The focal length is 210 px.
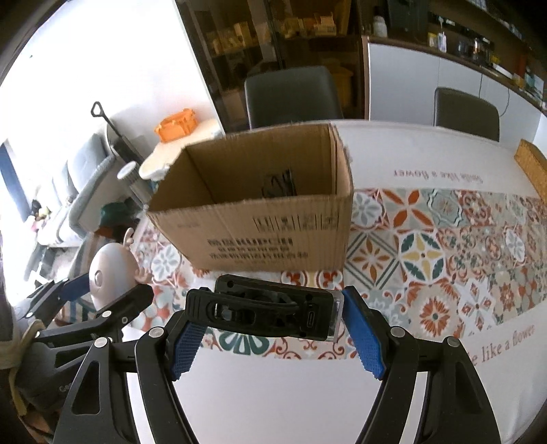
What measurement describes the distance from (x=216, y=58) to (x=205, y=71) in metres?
0.100

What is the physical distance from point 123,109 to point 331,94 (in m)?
1.737

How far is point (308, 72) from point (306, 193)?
0.673 metres

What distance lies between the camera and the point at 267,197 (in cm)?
31.2

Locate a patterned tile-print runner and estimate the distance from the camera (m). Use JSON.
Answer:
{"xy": [427, 256], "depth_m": 0.270}

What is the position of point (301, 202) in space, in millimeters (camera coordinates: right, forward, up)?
(21, 177, 28)

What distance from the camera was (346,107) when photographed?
102.5 cm

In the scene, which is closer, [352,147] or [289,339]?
[289,339]

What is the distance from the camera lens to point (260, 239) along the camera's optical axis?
23.1 centimetres

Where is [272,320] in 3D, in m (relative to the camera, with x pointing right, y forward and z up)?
(-0.002, 0.089, -0.038)

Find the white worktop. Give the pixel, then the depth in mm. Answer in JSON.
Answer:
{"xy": [308, 393], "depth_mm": 206}

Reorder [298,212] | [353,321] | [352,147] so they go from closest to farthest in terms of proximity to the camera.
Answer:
[353,321] < [298,212] < [352,147]

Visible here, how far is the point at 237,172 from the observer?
0.332 meters

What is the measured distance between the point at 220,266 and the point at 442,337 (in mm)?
346

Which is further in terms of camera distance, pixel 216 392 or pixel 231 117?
pixel 231 117

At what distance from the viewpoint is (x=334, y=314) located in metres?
0.095

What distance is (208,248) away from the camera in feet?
0.862

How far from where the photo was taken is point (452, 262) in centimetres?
25.1

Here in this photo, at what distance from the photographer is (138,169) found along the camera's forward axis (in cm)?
124.4
